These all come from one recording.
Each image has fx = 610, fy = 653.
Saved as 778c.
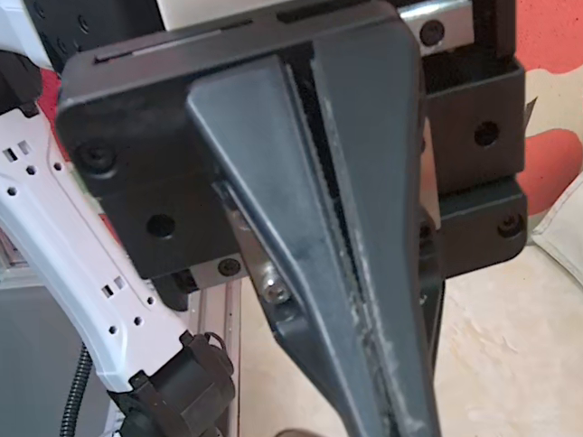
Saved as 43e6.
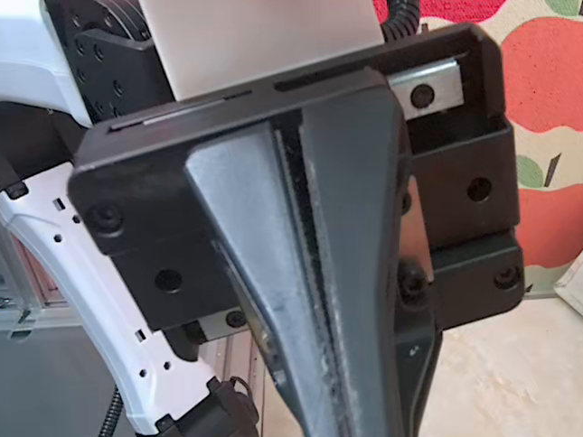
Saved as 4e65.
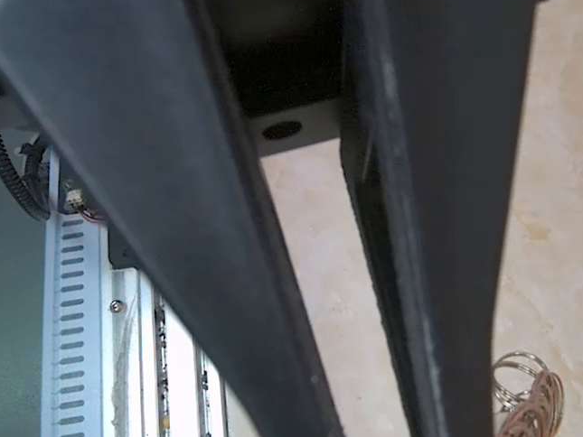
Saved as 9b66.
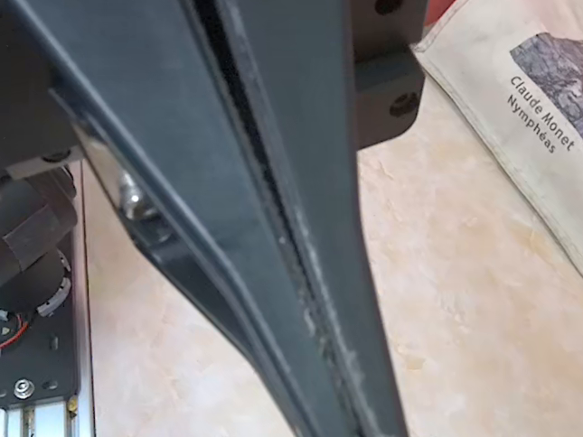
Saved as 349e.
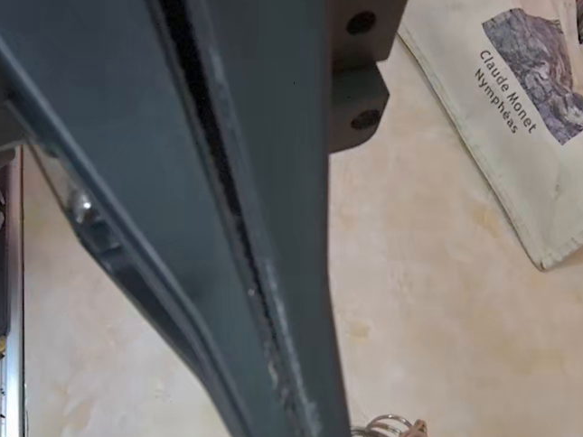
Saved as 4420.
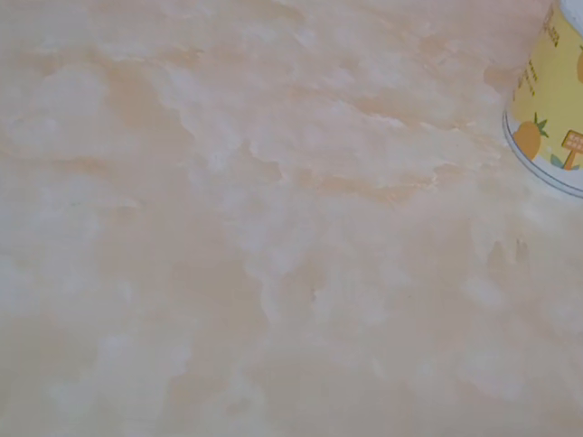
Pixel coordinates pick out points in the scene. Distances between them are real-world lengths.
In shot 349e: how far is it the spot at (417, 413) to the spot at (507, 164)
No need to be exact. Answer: 29 centimetres
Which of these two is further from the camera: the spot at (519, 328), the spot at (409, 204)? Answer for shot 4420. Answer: the spot at (409, 204)
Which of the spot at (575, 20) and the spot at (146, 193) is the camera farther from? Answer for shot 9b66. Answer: the spot at (575, 20)
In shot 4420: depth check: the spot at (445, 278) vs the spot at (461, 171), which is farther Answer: the spot at (461, 171)
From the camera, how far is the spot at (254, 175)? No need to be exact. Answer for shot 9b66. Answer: 9 centimetres
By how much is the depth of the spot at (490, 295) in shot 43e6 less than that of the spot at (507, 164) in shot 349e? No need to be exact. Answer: 50 centimetres
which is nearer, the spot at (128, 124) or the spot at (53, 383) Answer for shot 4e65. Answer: the spot at (128, 124)
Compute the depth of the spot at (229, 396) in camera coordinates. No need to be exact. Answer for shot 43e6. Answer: 51 centimetres
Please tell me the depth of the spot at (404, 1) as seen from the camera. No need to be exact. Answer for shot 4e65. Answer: 6 centimetres
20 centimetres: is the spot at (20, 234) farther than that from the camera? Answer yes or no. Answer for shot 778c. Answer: yes
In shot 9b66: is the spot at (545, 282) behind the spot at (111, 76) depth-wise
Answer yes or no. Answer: yes
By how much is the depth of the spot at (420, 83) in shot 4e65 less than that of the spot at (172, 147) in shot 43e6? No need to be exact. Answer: 7 centimetres
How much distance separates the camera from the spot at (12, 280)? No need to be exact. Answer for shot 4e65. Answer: 53 centimetres
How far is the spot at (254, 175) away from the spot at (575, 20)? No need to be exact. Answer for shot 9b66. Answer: 80 centimetres
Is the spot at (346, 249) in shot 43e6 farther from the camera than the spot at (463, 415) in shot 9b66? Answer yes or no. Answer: no
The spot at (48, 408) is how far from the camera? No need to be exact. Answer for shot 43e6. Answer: 70 centimetres
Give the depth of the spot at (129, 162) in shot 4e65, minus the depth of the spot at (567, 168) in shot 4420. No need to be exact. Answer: -19 centimetres
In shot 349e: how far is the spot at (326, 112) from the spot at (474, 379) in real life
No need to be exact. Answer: 53 centimetres
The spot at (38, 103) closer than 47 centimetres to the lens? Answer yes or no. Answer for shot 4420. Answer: yes
